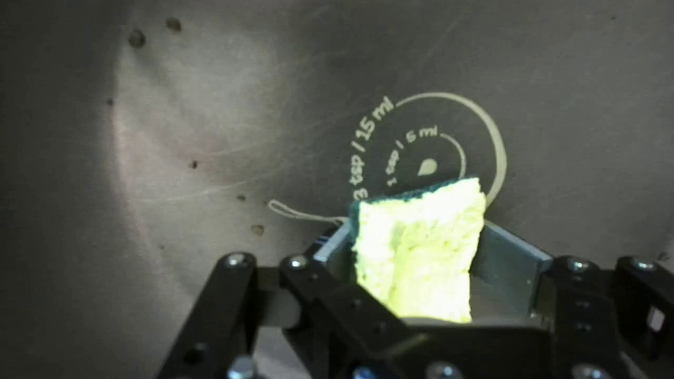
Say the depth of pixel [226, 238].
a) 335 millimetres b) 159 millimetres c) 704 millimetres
b)
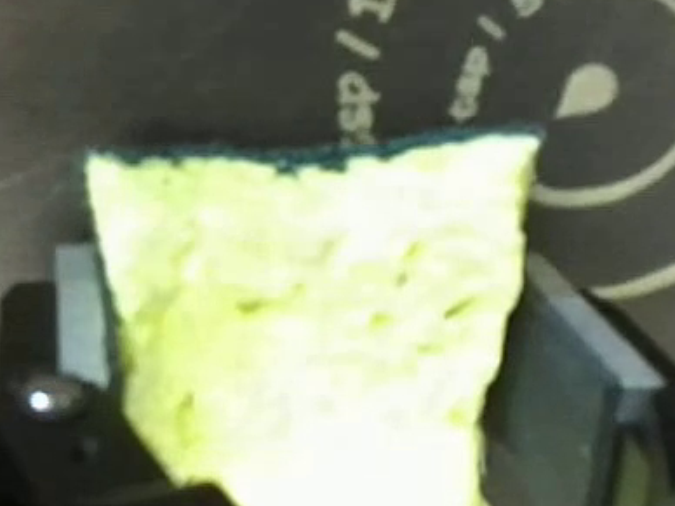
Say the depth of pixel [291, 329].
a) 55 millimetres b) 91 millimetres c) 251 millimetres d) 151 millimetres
d)
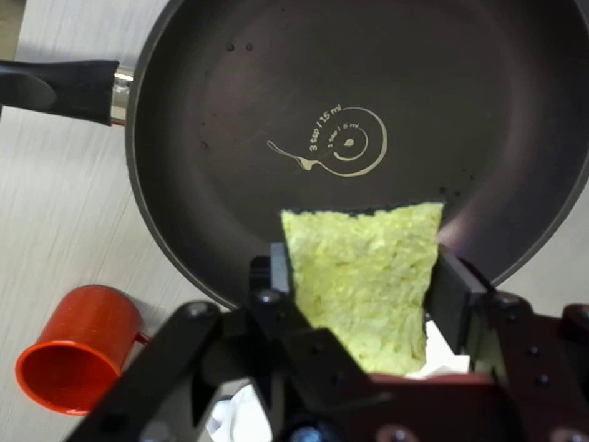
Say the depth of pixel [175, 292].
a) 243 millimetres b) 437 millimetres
b)
